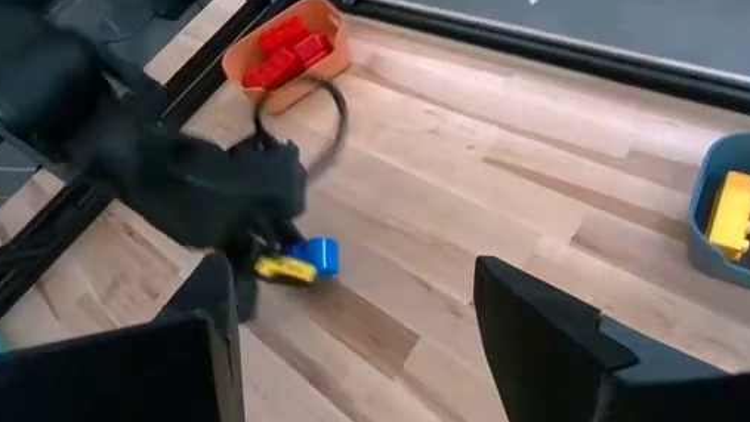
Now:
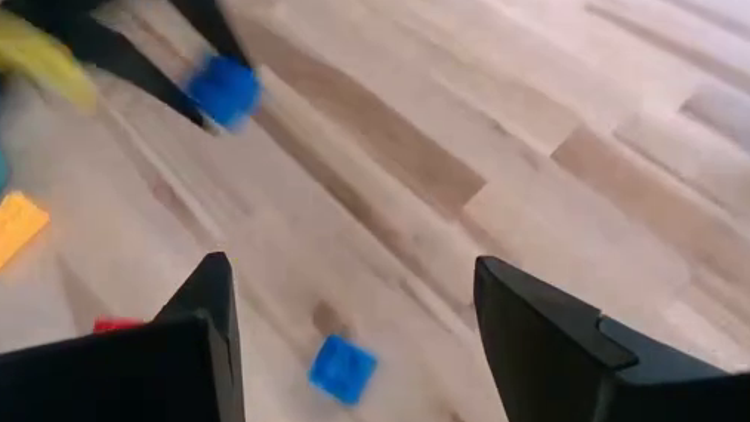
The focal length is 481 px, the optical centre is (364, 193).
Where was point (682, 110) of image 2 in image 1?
[573, 242]
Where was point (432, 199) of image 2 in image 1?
[377, 360]
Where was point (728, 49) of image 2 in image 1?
[602, 180]
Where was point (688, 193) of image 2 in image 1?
hidden
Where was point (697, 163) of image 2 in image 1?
[591, 290]
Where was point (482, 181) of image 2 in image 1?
[416, 336]
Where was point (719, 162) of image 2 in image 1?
[610, 286]
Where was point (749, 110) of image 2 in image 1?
[627, 233]
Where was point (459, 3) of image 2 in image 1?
[381, 173]
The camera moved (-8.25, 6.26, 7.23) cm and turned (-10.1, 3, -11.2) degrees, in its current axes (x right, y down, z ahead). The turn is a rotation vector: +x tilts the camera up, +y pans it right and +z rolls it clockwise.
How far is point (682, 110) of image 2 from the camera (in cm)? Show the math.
Match in image 1: (573, 242)
Lens distortion: small
With the camera's turn undone = (573, 242) rotated by (10.1, -3, 11.2) degrees = (537, 193)
Shift in x = 537 − 682 = -145 px
Pixels from centre = 537 − 364 = 173 px
Depth = (focal length × move right − pixels from centre × move ahead) ÷ shift = (481 × (-8.25) − 173 × 7.23) ÷ (-145) = (-3968.25 − 1250.79) ÷ (-145) = -5219.04 ÷ (-145) = 36.0 cm
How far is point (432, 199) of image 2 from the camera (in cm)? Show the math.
Match in image 1: (377, 360)
Lens distortion: small
With the camera's turn undone = (377, 360) rotated by (10.1, -3, 11.2) degrees = (329, 267)
Shift in x = 329 − 432 = -103 px
Pixels from centre = 329 − 364 = -35 px
Depth = (focal length × move right − pixels from centre × move ahead) ÷ shift = (481 × (-8.25) − (-35) × 7.23) ÷ (-103) = (-3968.25 − (-253.05)) ÷ (-103) = -3715.2 ÷ (-103) = 36.1 cm
